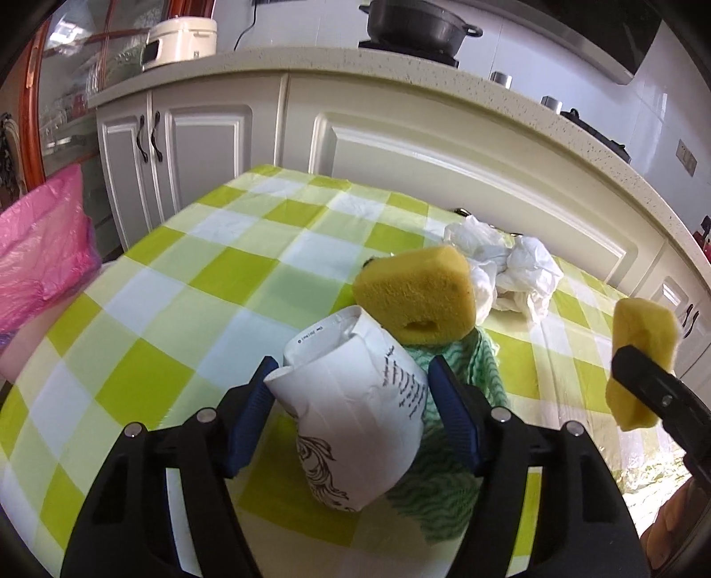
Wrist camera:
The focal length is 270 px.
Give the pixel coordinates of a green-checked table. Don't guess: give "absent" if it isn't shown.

(187, 285)

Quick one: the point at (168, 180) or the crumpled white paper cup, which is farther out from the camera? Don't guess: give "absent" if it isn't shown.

the point at (168, 180)

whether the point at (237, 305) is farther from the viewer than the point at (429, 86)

no

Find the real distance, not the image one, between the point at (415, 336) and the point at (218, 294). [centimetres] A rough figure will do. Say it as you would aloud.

fourteen centimetres

